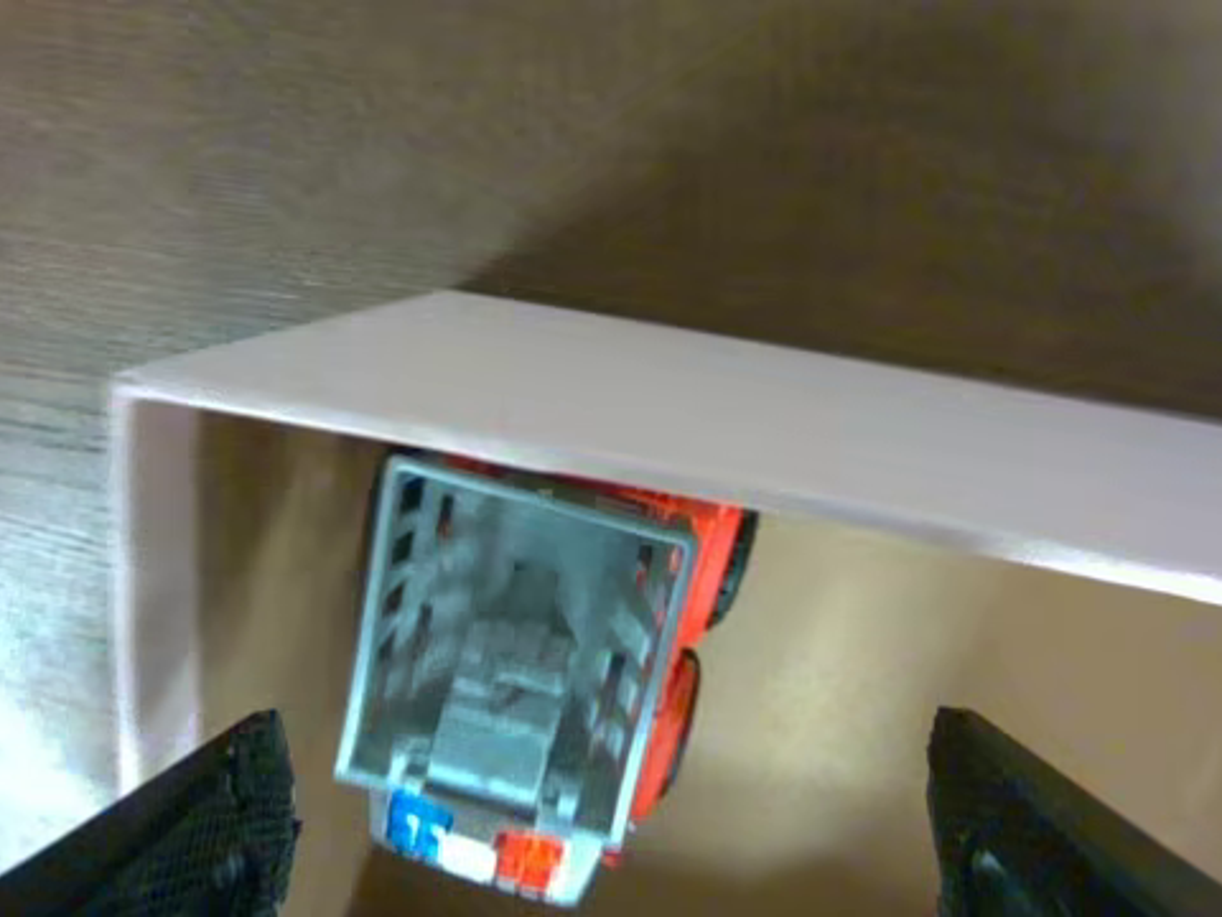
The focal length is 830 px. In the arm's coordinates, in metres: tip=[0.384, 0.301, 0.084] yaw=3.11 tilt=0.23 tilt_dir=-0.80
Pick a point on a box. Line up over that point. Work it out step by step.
Box: at (915, 472)
Spot straight below the gripper: (610, 676)
Error right in the picture ≈ 0.034 m
Error up in the picture ≈ 0.034 m
Picture right, in the arm's axes = (cos(yaw), sin(yaw)) = (cos(3.11), sin(3.11)) = (-1.000, 0.032)
Picture up, in the arm's axes = (-sin(yaw), cos(yaw)) = (-0.032, -1.000)
Move = error right × picture right + error up × picture up = 0.034 × (-1.000, 0.032) + 0.034 × (-0.032, -1.000) = (-0.035, -0.033) m
Goal = tip + move = (0.384, 0.301) + (-0.035, -0.033) = (0.349, 0.268) m
Length of the move = √((-0.035)² + (-0.033)²) = 0.048 m
Already lined up (within 0.02 m)? 0.048 ≥ 0.02, so no
